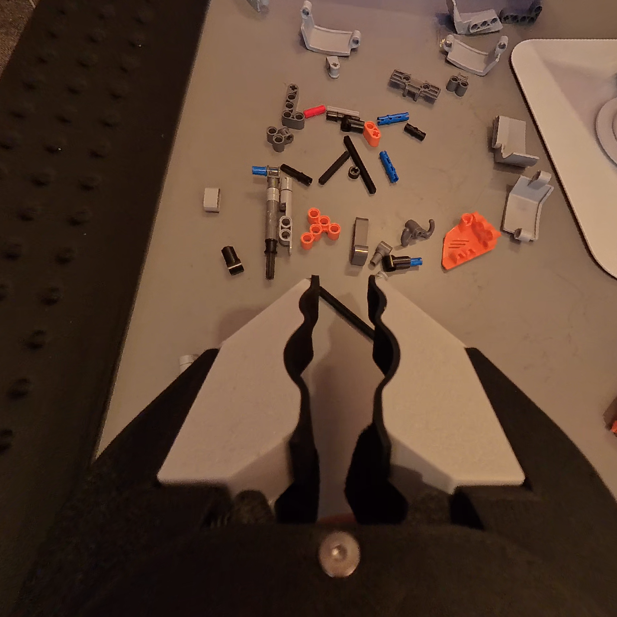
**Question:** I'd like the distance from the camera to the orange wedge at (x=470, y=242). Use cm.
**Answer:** Approximately 21.7 centimeters.

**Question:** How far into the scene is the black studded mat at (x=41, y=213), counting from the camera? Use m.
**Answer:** Approximately 0.196 meters.

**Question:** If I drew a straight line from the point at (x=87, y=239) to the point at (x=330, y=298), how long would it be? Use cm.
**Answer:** Approximately 12.8 centimeters.

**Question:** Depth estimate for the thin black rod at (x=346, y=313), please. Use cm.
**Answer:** Approximately 19.7 centimeters.

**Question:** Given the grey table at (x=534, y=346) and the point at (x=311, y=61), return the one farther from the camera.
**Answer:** The point at (x=311, y=61).

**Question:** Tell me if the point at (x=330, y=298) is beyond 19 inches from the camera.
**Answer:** No.

